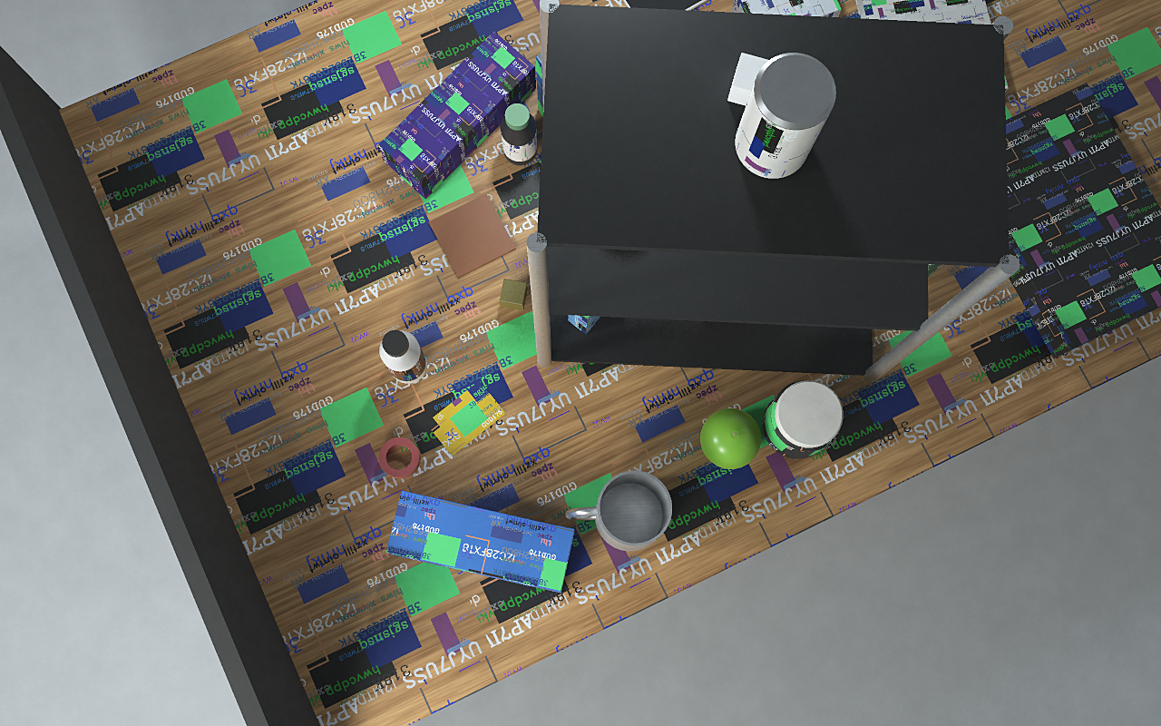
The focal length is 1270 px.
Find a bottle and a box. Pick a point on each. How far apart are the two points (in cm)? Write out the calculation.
Bottle: pixel (519, 135), depth: about 157.5 cm
Box: pixel (481, 541), depth: about 149.4 cm
Offset in the image plane: about 49.4 cm
Depth offset = 157.5 - 149.4 = 8.1 cm
Distance = sqrt(offset in the image plane^2 + depth offset^2) = sqrt(49.4^2 + 8.1^2) = 50.1 cm
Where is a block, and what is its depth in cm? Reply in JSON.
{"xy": [513, 294], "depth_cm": 159.8}
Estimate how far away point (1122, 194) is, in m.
1.610
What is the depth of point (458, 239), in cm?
163.9
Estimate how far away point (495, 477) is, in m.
1.581
